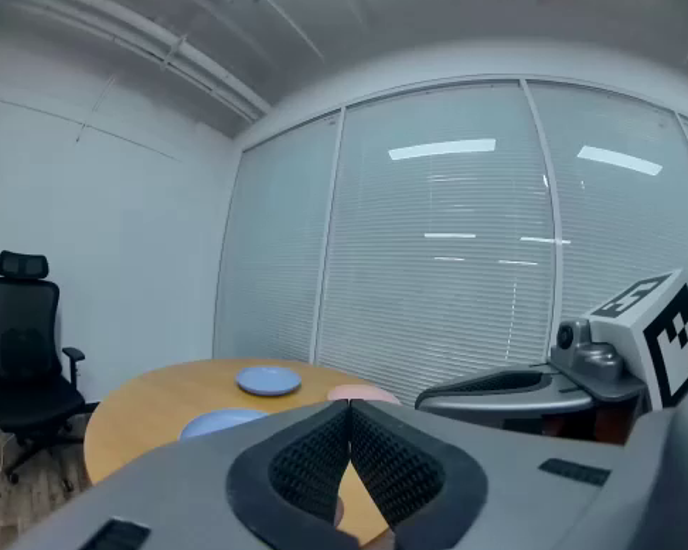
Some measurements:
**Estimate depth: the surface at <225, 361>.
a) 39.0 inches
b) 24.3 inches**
a)

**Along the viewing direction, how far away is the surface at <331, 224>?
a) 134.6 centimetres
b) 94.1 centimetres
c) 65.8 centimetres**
a)

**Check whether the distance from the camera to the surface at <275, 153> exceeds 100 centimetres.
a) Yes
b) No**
a)

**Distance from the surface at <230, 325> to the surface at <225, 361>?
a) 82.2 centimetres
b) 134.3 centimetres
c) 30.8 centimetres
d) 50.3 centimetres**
a)

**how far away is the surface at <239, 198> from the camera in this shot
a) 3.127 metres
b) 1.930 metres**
b)

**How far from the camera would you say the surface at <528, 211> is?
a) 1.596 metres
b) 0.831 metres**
b)

